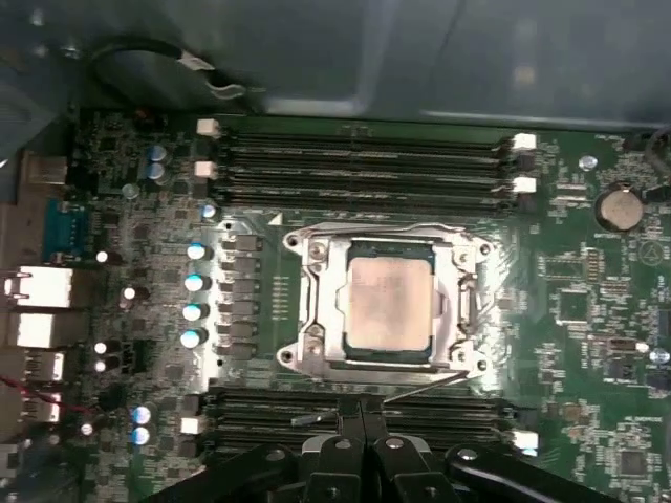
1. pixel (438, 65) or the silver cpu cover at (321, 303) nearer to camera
pixel (438, 65)
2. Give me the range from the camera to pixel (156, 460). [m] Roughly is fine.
0.20 metres
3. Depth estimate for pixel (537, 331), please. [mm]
202 millimetres
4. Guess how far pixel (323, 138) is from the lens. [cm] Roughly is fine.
20 centimetres
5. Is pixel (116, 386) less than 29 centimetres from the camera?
yes
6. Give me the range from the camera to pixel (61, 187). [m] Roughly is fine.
0.19 metres
